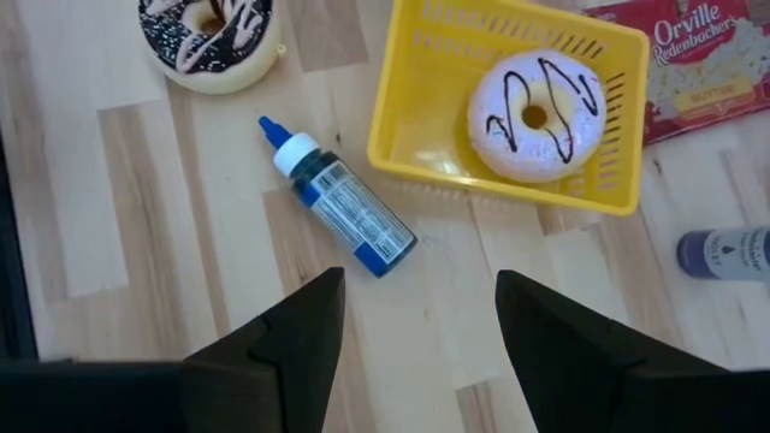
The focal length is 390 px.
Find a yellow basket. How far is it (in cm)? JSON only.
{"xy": [424, 114], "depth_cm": 26.9}
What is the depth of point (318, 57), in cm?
26.6
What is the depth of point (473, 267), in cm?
26.2
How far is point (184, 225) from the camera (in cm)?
24.3
